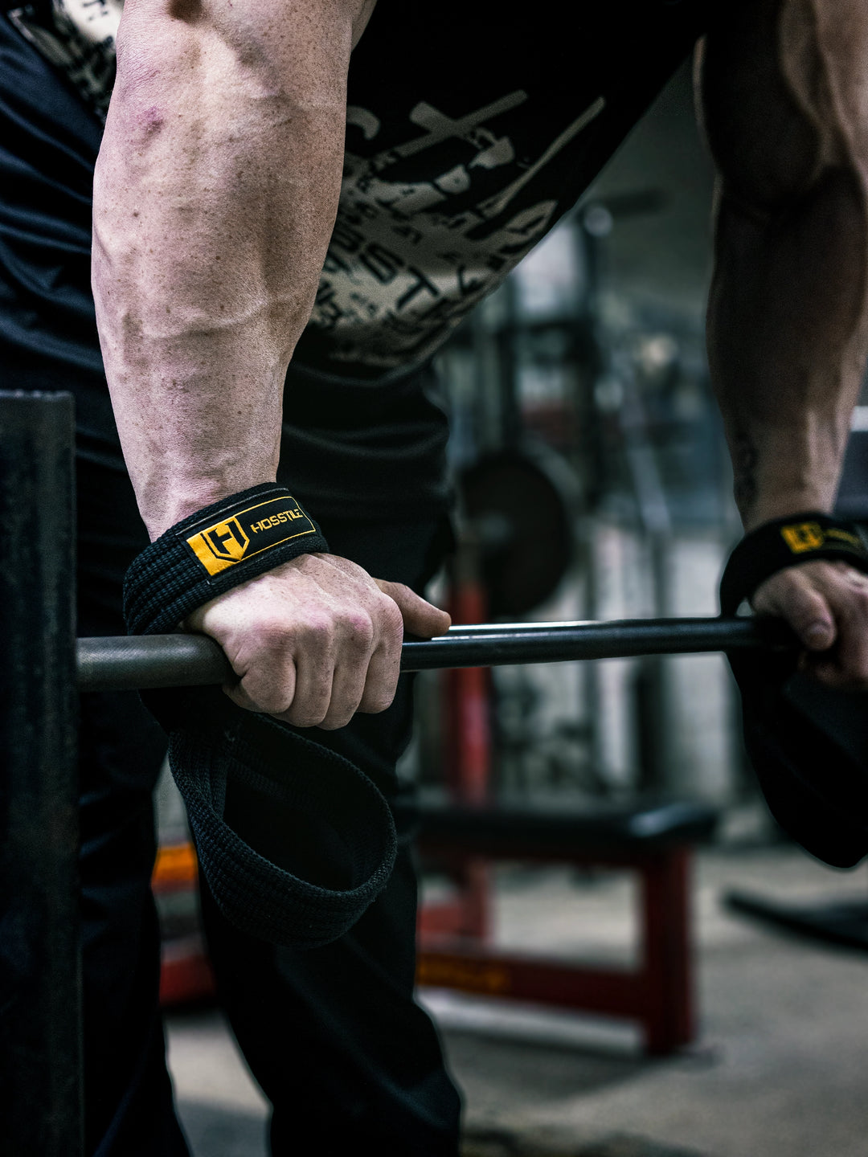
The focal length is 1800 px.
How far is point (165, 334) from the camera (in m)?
1.169
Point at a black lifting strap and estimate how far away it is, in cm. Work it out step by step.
Pixel: (252, 762)
Edges: (197, 512), (315, 946)
Size in the image = sqrt((315 - 197)^2 + (946 - 512)^2) = 450 px
Physical size: about 29.1 cm
Depth = focal length * physical size / size in the image = 1800 * 29.1 / 450 = 116.4 cm
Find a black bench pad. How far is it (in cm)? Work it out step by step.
Pixel: (564, 825)
Edges: (418, 827), (714, 825)
Size in the image = sqrt((714 - 418)^2 + (827 - 825)^2) = 296 px
Physical size: about 44.2 cm
Depth = focal length * physical size / size in the image = 1800 * 44.2 / 296 = 268.8 cm
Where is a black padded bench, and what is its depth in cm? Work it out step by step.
Pixel: (583, 847)
Edges: (423, 859), (689, 938)
Size in the image = sqrt((689 - 423)^2 + (938 - 859)^2) = 277 px
Physical size: about 40.9 cm
Depth = focal length * physical size / size in the image = 1800 * 40.9 / 277 = 265.8 cm
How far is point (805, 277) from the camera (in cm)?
154.9
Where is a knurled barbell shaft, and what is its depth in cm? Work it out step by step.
Pixel: (431, 652)
Edges: (78, 664), (789, 635)
Size in the image = sqrt((789 - 78)^2 + (664 - 635)^2) = 712 px
Physical size: about 49.2 cm
Depth = focal length * physical size / size in the image = 1800 * 49.2 / 712 = 124.4 cm
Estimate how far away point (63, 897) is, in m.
1.065
